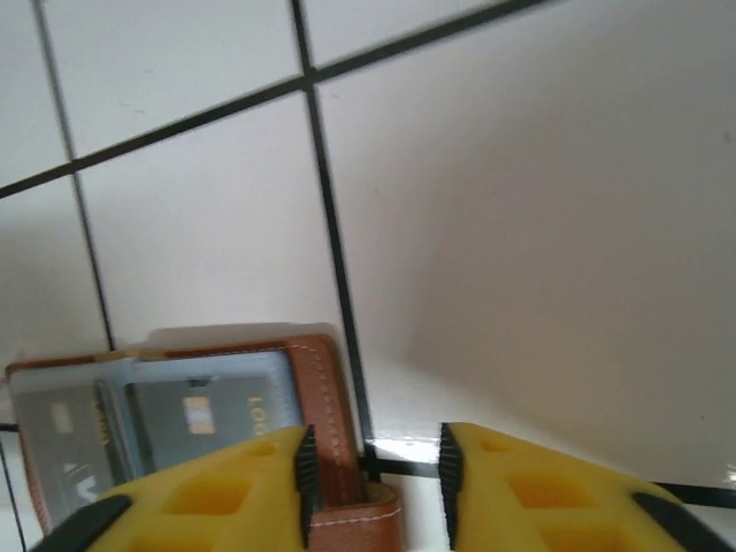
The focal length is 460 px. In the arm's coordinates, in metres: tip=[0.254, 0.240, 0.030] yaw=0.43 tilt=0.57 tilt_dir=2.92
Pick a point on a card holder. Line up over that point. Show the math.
Card holder: pixel (359, 518)
Where the gripper would land: (416, 410)
Gap right in the image ≈ -0.012 m
Gap up in the image ≈ -0.026 m
Image right, in the arm's axes = (cos(yaw), sin(yaw)) = (cos(0.43), sin(0.43)) = (0.909, 0.417)
Image up, in the arm's axes = (-sin(yaw), cos(yaw)) = (-0.417, 0.909)
Move = gap right × image right + gap up × image up = -0.012 × (0.909, 0.417) + (-0.026) × (-0.417, 0.909) = (0.000, -0.029) m
New position = tip + move = (0.254, 0.240) + (0.000, -0.029) = (0.254, 0.211) m
Length of the move = √(0.000² + (-0.029)²) = 0.029 m
Lined up before the move (within 0.02 m)? 0.029 ≥ 0.02, so no
